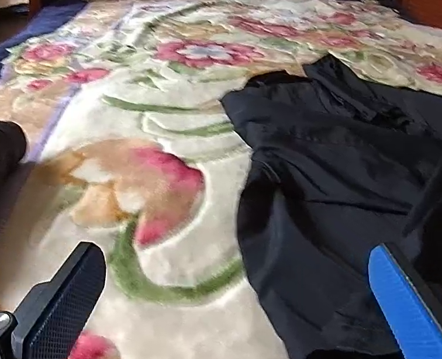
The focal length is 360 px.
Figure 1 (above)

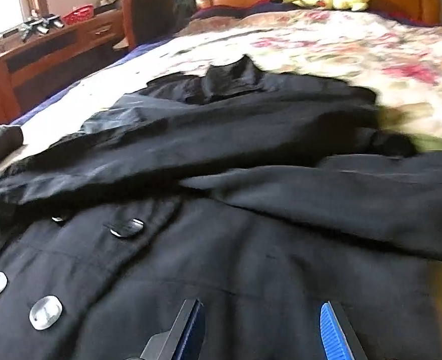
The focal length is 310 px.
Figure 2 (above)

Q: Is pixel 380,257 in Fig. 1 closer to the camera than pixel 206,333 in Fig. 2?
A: Yes
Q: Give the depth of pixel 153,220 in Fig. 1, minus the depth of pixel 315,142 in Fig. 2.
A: 1.5 in
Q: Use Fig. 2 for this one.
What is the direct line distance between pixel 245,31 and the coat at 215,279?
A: Approximately 48.7 in
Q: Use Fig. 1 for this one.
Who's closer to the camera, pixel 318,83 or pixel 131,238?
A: Pixel 131,238
